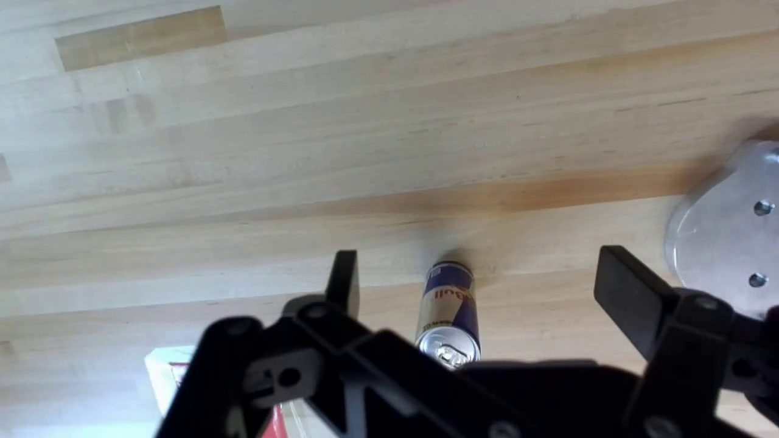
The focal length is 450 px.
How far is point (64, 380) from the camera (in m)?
0.596
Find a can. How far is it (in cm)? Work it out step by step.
Location: (448, 303)
Endpoints: (418, 317), (477, 311)
Apparent size = sqrt((477 - 418)**2 + (317 - 311)**2) = 59 px
True size ~ 5.3 cm
Distance = focal length * true size / apparent size = 450 * 5.3 / 59 = 40.4 cm
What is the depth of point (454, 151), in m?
0.438
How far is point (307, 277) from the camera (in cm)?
50.1
